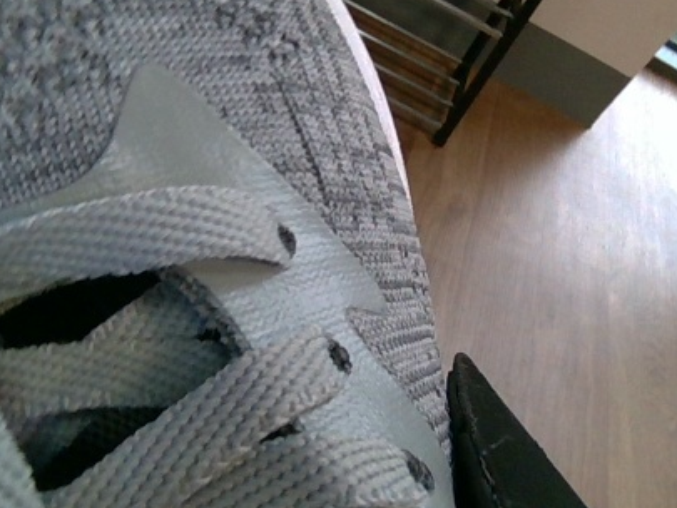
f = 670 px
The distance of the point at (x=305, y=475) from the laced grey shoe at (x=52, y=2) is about 6.0 cm.
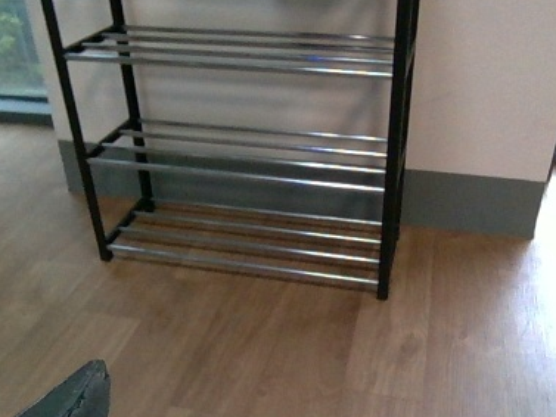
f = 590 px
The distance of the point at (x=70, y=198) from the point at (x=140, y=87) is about 32.2 cm.
